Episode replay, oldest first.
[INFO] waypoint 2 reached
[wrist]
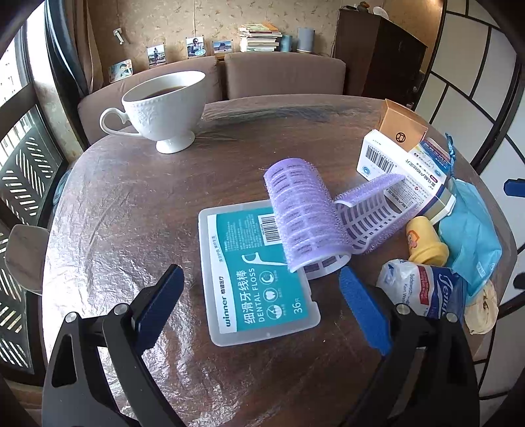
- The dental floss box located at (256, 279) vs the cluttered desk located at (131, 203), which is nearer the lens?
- The dental floss box.
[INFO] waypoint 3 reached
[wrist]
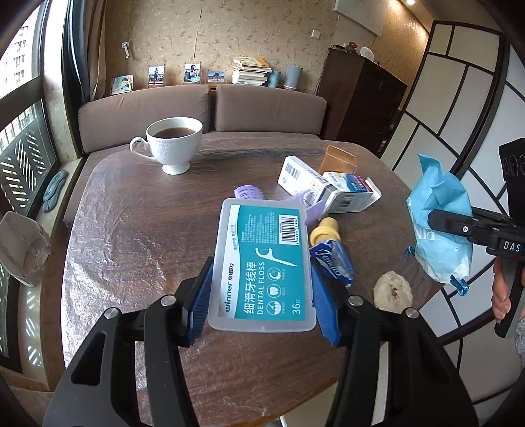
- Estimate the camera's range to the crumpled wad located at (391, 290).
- 0.187 meters.
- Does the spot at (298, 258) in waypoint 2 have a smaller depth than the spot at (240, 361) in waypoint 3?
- Yes.
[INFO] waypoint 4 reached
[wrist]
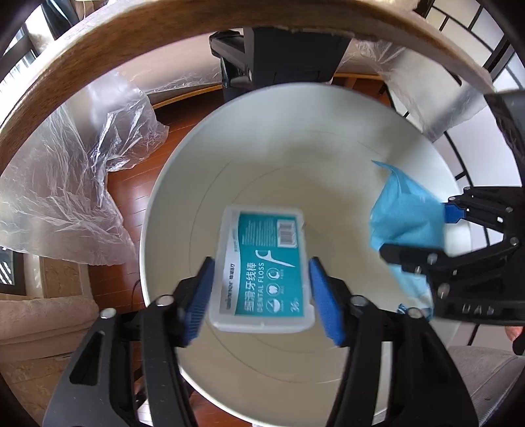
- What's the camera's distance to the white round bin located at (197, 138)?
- 0.127 meters.
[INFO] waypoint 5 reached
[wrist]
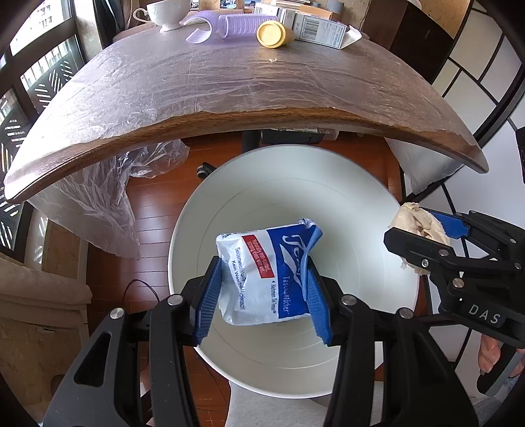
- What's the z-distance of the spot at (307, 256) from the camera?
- 0.109 meters.
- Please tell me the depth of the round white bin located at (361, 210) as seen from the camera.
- 0.255 meters.
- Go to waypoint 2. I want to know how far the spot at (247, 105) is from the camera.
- 0.256 meters.
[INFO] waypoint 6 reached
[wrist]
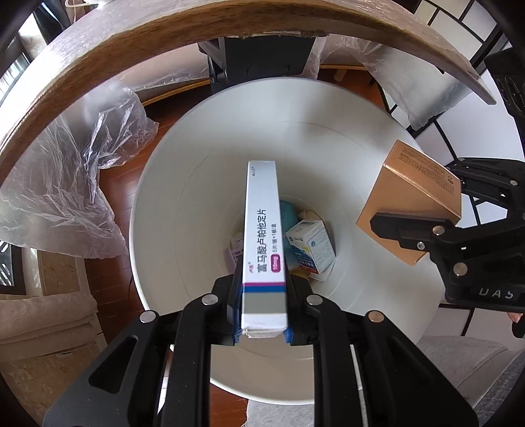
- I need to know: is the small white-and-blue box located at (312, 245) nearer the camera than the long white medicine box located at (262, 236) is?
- No.
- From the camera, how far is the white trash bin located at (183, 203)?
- 0.181 meters.
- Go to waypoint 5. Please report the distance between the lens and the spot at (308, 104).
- 0.120 meters.
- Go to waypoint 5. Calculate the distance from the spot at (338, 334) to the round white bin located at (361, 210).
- 0.228 meters.
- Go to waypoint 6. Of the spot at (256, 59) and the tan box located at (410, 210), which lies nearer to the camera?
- The tan box located at (410, 210).
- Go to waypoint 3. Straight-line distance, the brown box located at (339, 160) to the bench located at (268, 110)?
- 1.240 meters.
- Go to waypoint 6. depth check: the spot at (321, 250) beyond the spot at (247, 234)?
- Yes.
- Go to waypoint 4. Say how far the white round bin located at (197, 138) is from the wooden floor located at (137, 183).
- 0.932 meters.
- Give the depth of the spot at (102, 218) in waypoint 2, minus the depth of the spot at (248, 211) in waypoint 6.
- 0.048 meters.
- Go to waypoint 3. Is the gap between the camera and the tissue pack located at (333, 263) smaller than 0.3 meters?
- Yes.
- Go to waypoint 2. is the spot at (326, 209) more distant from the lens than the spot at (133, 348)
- Yes.
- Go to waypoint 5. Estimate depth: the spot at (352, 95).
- 0.136 meters.
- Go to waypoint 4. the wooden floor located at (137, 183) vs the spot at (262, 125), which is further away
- The wooden floor located at (137, 183).
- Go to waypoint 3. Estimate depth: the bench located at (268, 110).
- 1.336 meters.
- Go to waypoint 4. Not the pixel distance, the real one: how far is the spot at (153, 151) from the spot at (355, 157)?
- 0.504 meters.
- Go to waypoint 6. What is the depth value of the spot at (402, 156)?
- 0.096 meters.
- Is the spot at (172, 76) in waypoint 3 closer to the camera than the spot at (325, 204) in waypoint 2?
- No.
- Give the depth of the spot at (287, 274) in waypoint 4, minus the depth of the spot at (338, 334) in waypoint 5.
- 0.039 meters.
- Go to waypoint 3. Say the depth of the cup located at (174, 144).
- 0.233 meters.
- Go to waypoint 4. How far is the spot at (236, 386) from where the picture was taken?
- 0.100 meters.
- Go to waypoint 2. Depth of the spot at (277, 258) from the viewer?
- 0.123 meters.
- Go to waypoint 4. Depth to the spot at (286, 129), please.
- 0.172 meters.
